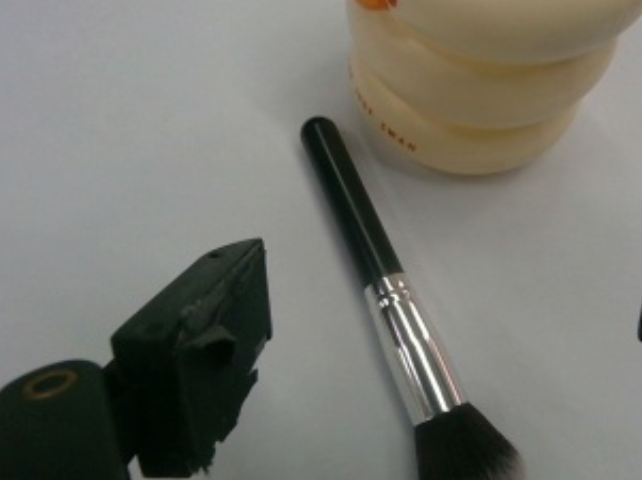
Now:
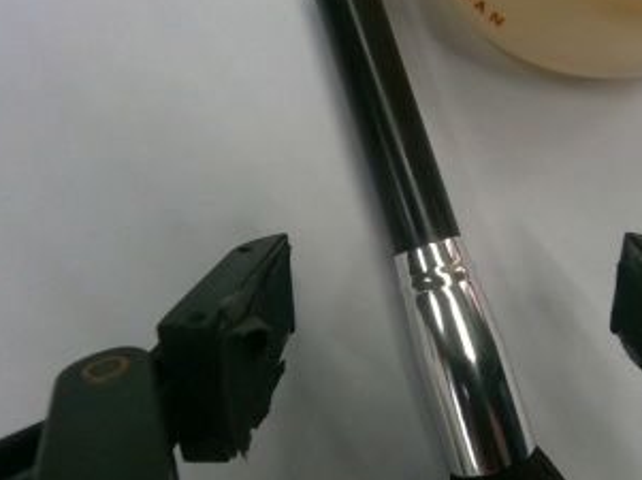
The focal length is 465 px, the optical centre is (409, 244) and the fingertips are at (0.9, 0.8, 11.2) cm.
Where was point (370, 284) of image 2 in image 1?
[348, 318]
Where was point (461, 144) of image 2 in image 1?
[401, 220]
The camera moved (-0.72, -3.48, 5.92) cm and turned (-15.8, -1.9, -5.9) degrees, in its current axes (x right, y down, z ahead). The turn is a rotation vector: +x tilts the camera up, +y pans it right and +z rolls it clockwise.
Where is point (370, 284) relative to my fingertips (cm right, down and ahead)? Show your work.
In image 1: (348, 318)
Lens distortion: small
With the camera's turn undone = (348, 318) rotated by (15.8, 1.9, 5.9) degrees = (363, 183)
Disparity in y = 183 - 284 = -101 px
Pixels from centre = 183 - 244 = -61 px
Depth = (focal length * move down - pixels from centre * move ahead) / disparity = (465 * (-3.48) - (-61) * 5.92) / (-101) = (-1618.2 - (-361.12)) / (-101) = -1257.08 / (-101) = 12.4 cm
Right of the camera = (x - centre x) * depth / focal length = (370 - 409) * 12.4 / 465 = -1.0 cm
Down from the camera = (y - centre y) * depth / focal length = (284 - 244) * 12.4 / 465 = 1.1 cm
Offset = (right, down, depth) - fingertips = (-1.0, 1.1, 12.4) - (0.9, 0.8, 11.2) = (-1.9, 0.3, 1.2) cm
Between the fingers? maybe
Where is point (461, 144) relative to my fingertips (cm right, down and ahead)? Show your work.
In image 1: (401, 220)
Lens distortion: small
With the camera's turn undone = (401, 220) rotated by (15.8, 1.9, 5.9) degrees = (426, 86)
Disparity in y = 86 - 144 = -58 px
Pixels from centre = 86 - 244 = -158 px
Depth = (focal length * move down - pixels from centre * move ahead) / disparity = (465 * (-3.48) - (-158) * 5.92) / (-58) = (-1618.2 - (-935.36)) / (-58) = -682.84 / (-58) = 11.8 cm
Right of the camera = (x - centre x) * depth / focal length = (461 - 409) * 11.8 / 465 = 1.3 cm
Down from the camera = (y - centre y) * depth / focal length = (144 - 244) * 11.8 / 465 = -2.5 cm
Offset = (right, down, depth) - fingertips = (1.3, -2.5, 11.8) - (0.9, 0.8, 11.2) = (0.4, -3.3, 0.6) cm
Between the fingers? no
